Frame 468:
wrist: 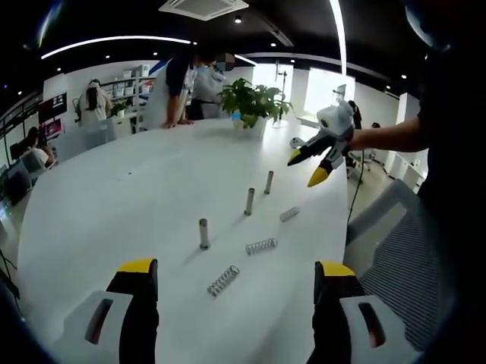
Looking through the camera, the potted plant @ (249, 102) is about 28 in away.
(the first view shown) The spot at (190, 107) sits 55 in from the camera.
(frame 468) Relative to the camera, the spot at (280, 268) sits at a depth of 8 in.
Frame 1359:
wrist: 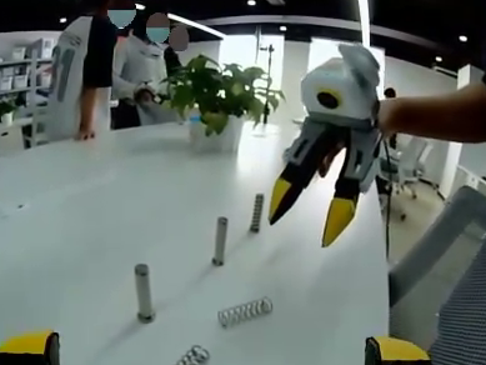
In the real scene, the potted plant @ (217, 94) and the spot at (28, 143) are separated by 97 in, point to point.
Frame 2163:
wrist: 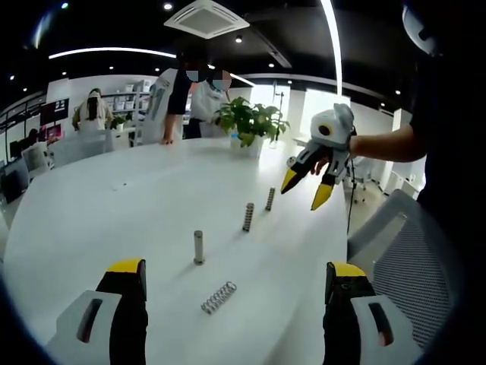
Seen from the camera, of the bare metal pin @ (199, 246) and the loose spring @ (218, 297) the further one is the bare metal pin.
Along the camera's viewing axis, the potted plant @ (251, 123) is 30 in out.
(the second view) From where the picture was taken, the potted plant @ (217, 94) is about 31 in away.
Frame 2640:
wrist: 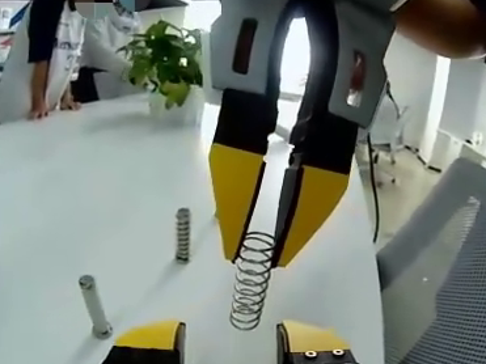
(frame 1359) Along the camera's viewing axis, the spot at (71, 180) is 20 in out.
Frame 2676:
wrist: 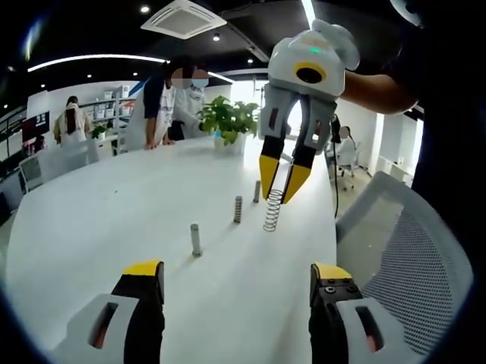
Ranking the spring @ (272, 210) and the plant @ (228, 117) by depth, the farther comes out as the plant.
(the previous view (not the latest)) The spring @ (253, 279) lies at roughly 5 in from the camera.
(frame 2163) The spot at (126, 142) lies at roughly 76 in from the camera.
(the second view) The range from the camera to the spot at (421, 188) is 164 in.
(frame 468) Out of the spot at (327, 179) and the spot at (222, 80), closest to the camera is the spot at (327, 179).
